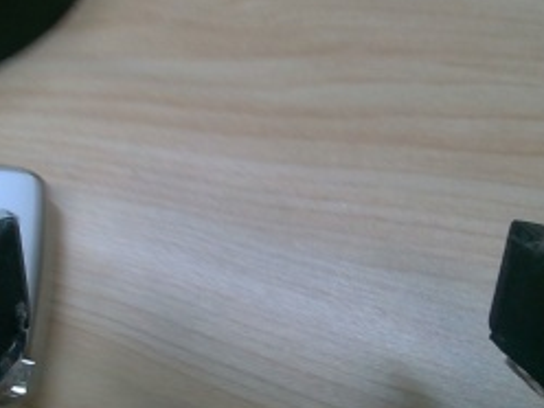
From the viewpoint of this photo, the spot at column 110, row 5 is 19 centimetres away.
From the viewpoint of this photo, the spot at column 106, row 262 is 13 centimetres away.
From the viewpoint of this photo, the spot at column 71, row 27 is 18 centimetres away.
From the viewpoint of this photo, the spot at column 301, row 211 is 14 centimetres away.
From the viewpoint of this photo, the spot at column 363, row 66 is 17 centimetres away.
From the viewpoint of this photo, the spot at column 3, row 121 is 16 centimetres away.
